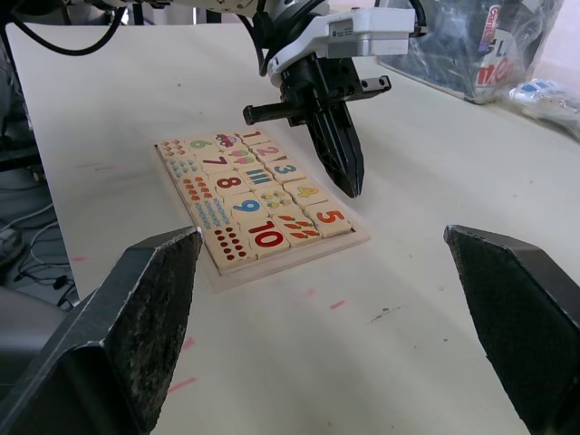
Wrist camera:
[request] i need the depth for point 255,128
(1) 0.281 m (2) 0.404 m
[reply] 2
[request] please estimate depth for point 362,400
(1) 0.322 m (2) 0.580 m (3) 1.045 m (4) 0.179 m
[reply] 4
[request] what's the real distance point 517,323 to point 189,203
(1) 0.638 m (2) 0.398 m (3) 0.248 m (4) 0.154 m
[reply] 3
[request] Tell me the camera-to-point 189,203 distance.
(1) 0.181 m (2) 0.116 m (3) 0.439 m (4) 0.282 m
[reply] 4
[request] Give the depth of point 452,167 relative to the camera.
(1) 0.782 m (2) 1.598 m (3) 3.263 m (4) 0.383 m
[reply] 4
